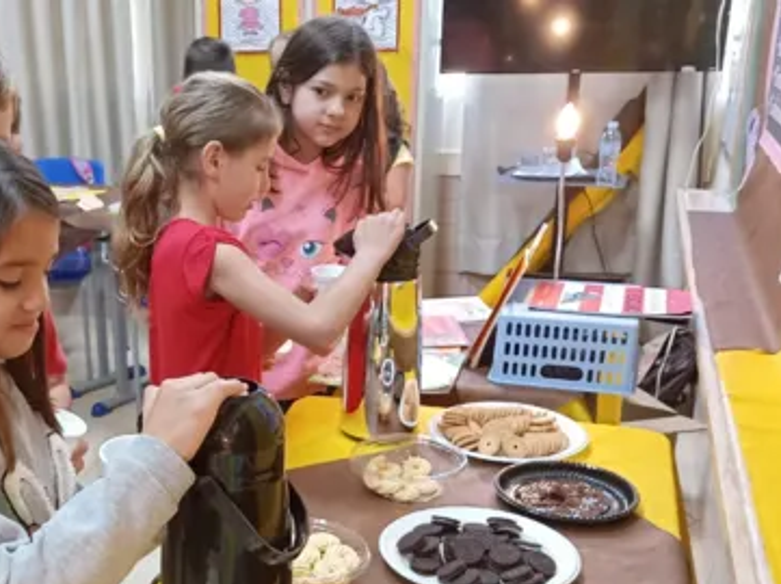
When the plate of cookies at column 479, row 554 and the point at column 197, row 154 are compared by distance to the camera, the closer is the plate of cookies at column 479, row 554.
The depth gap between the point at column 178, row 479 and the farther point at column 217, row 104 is 0.9 m.
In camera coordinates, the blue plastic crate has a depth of 2.5 m.
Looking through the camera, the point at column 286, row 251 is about 2.8 m away.
